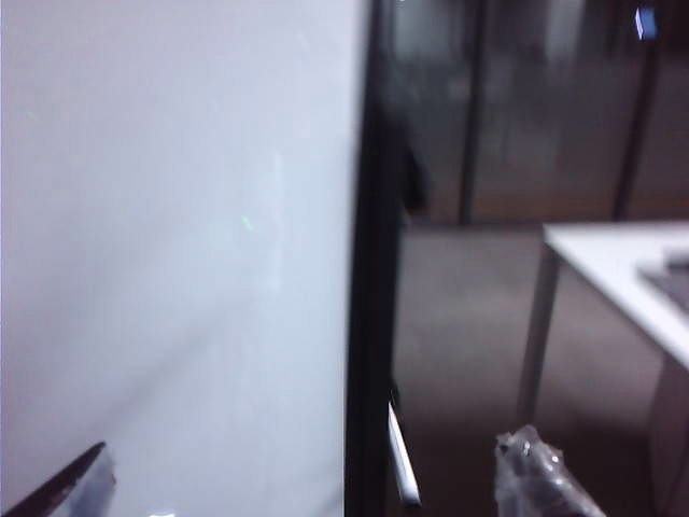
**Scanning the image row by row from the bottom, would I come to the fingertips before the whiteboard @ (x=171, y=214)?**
Yep.

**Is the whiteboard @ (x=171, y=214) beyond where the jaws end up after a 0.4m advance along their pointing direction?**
Nope.

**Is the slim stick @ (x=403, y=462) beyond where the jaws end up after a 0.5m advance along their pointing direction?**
Nope.

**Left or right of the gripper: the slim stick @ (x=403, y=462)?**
right

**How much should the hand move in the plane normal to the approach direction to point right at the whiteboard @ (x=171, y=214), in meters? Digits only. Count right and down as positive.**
(-0.125, 0.076)

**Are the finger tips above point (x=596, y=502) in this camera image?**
Yep.

